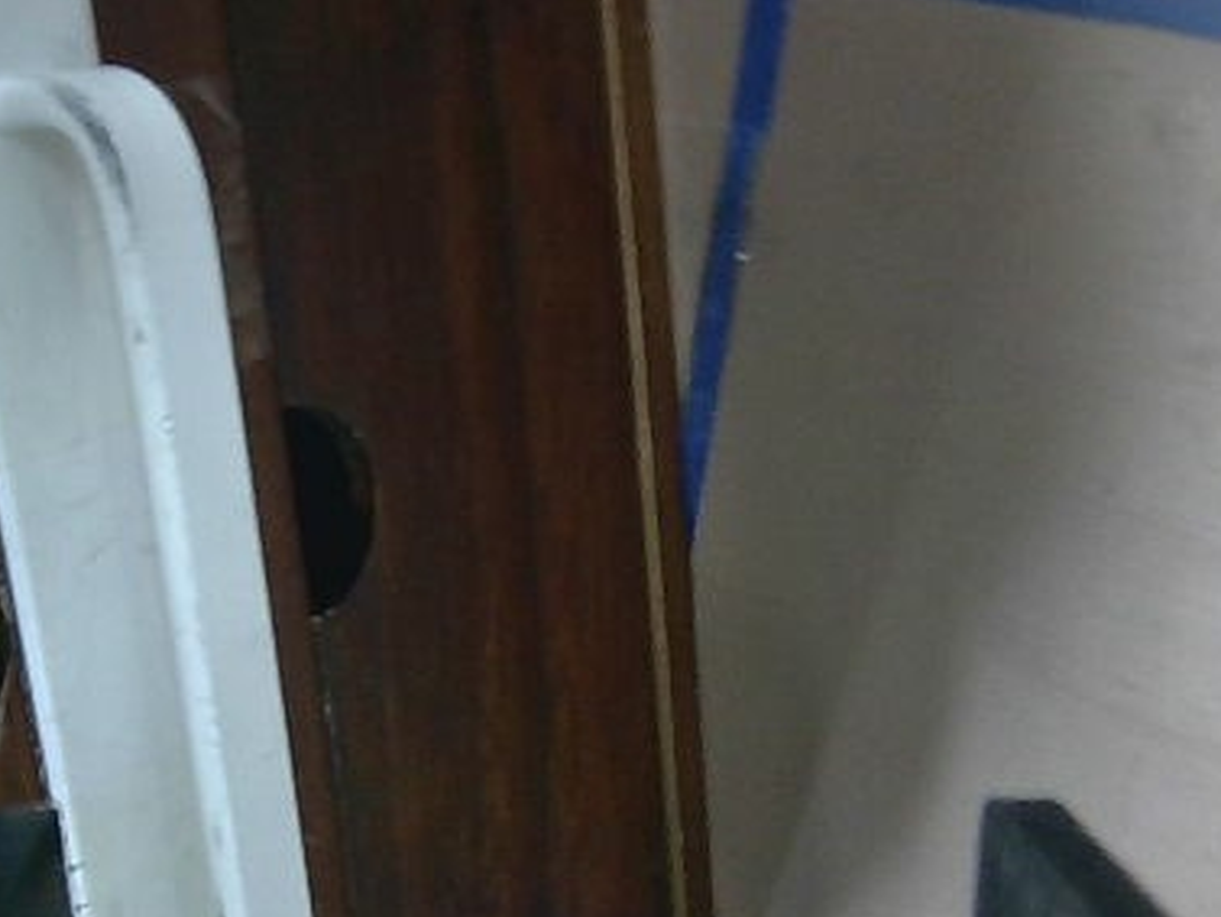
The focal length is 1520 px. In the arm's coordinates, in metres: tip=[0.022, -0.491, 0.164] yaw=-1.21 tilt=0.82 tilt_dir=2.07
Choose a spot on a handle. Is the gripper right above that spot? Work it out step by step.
Handle: at (76, 221)
Going straight down, the gripper lands at: (1193, 465)
Offset right in the picture: about -0.099 m
Offset up in the picture: about 0.052 m
Picture right, in the arm's axes = (cos(yaw), sin(yaw)) = (cos(-1.21), sin(-1.21)) = (0.353, -0.936)
Picture up, in the arm's axes = (-sin(yaw), cos(yaw)) = (0.936, 0.353)
Move = offset right * picture right + offset up * picture up = -0.099 * (0.353, -0.936) + 0.052 * (0.936, 0.353) = (0.014, 0.111) m
New position = tip + move = (0.022, -0.491) + (0.014, 0.111) = (0.036, -0.380) m
Length of the move = sqrt(0.014^2 + 0.111^2) = 0.112 m
Lined up (within 0.02 m)? 0.112 >= 0.02, so no
